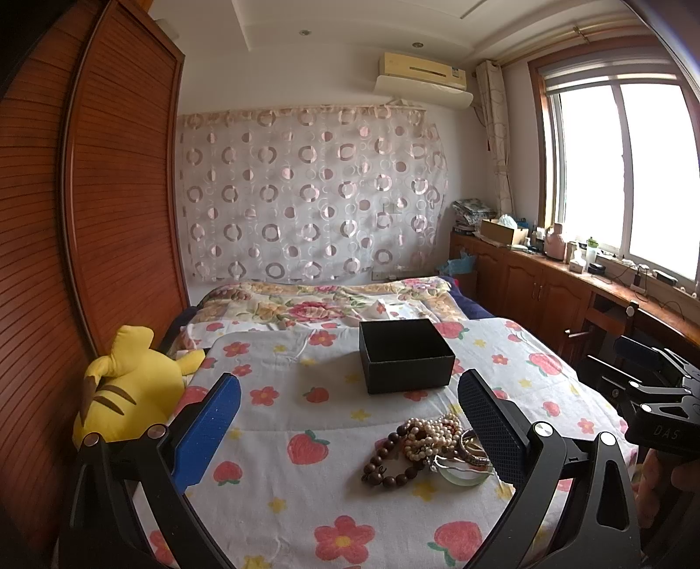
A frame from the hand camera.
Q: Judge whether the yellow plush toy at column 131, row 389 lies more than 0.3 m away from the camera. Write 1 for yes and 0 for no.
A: 1
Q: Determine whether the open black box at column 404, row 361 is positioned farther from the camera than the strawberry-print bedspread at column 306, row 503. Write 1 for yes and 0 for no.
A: 1
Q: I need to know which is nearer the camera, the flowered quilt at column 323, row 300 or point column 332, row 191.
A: flowered quilt at column 323, row 300
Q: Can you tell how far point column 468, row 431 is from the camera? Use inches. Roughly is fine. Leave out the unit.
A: 11
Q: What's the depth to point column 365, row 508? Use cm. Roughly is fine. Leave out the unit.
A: 20
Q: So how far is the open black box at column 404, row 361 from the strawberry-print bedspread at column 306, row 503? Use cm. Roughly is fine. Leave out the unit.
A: 22
